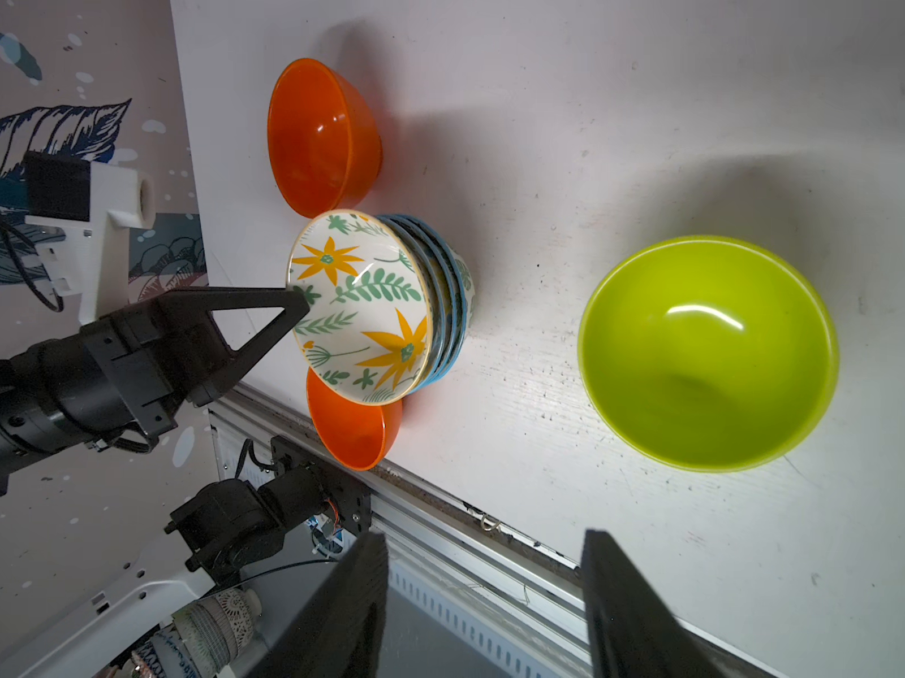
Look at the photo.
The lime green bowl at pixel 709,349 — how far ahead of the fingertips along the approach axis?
About 5.3 inches along the axis.
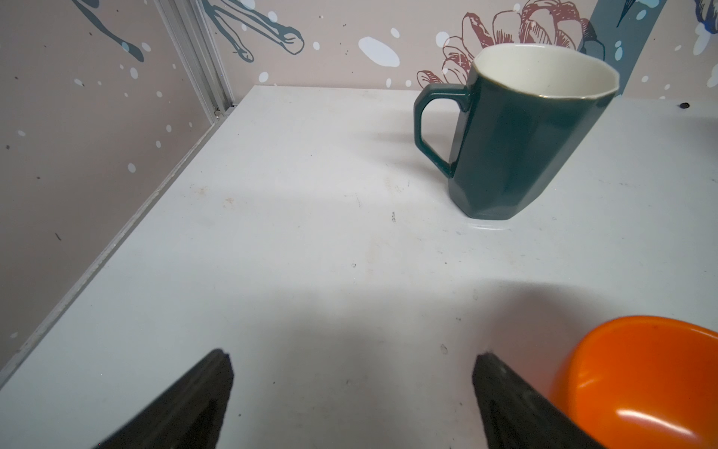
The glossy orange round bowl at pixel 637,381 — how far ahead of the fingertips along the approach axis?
About 0.5 inches along the axis.
